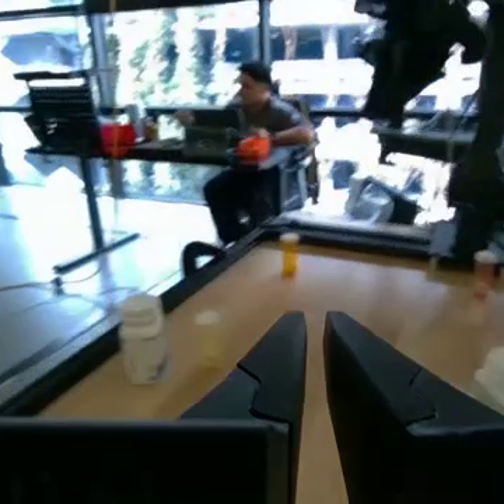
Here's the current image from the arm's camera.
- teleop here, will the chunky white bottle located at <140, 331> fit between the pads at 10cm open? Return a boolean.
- True
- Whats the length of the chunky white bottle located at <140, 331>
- 9.0cm.
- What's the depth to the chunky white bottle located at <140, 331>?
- 45.1cm.
